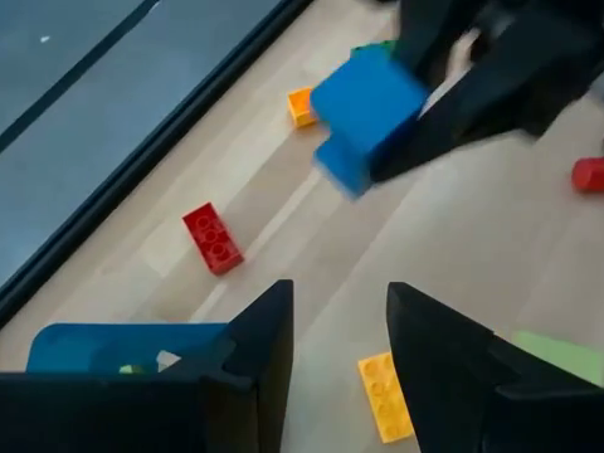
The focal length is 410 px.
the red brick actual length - 3 in
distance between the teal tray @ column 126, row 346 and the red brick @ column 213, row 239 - 5 in
